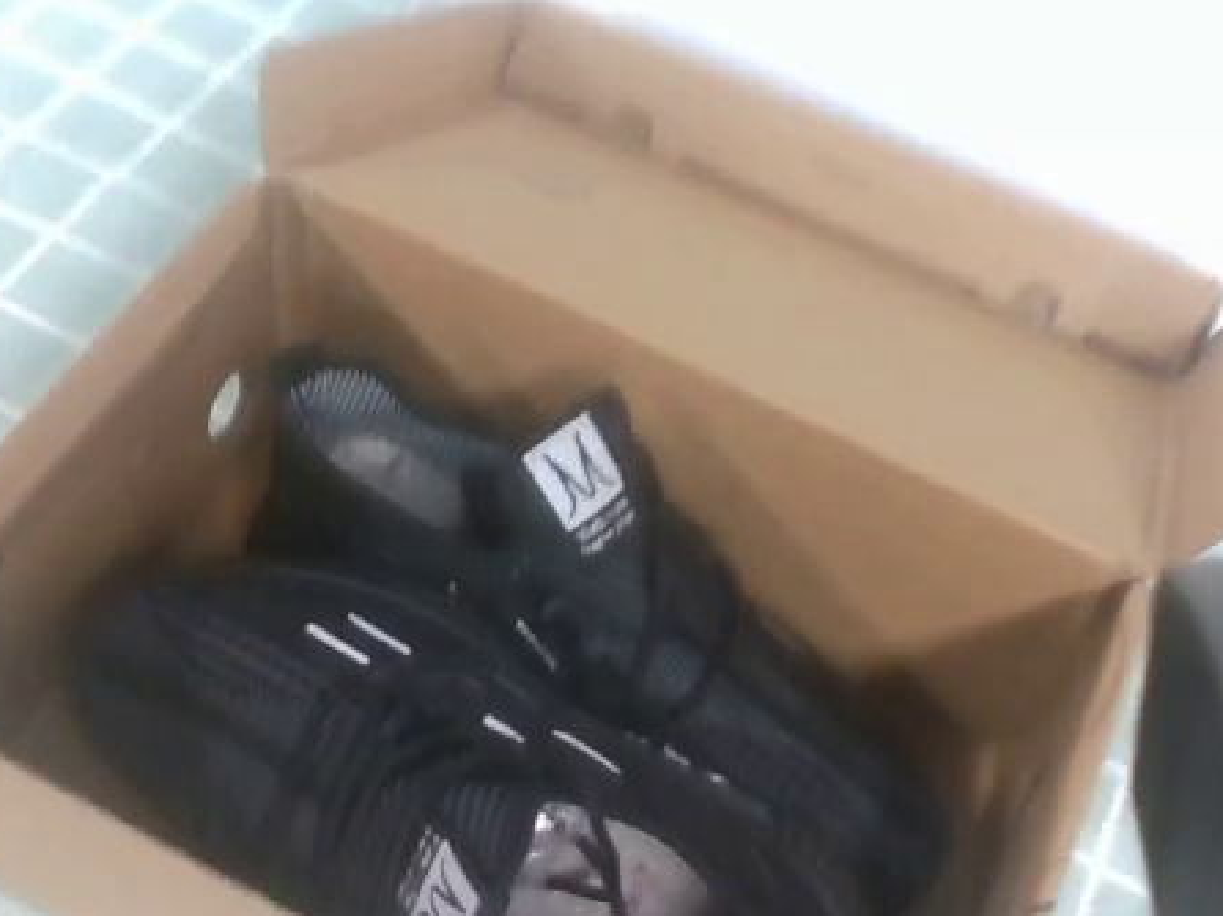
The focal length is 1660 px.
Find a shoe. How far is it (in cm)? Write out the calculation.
Location: (549, 533)
Opposite edges: (276, 381), (862, 719)
Apparent span = √((862 − 276)² + (719 − 381)²) = 676 px
Real span ≈ 23.5 cm
Distance = focal length × real span / apparent span = 1660 × 23.5 / 676 = 57.7 cm
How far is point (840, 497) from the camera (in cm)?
56.0
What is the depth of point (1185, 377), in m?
0.697
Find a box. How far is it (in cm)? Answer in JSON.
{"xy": [947, 410], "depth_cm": 58.4}
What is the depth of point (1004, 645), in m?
0.570
